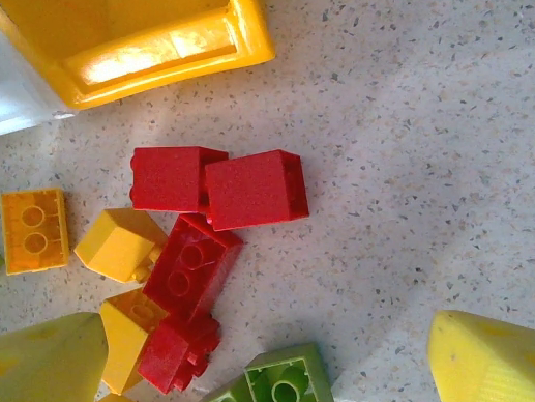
Q1. Left or right: which way must the jaws travel to line up with the green brick at (287, 379)? Answer in a sentence.
A1. Compared with the jaws, the green brick at (287, 379) is off to the right.

Q2. Left or right: which way must the jaws travel to line up with the yellow container at (117, 13)? Answer in a sentence.
A2. Compared with the jaws, the yellow container at (117, 13) is off to the left.

Q3. Left or right: which way must the jaws travel to line up with the smaller yellow brick at (130, 316)? Answer in a sentence.
A3. Compared with the jaws, the smaller yellow brick at (130, 316) is off to the left.

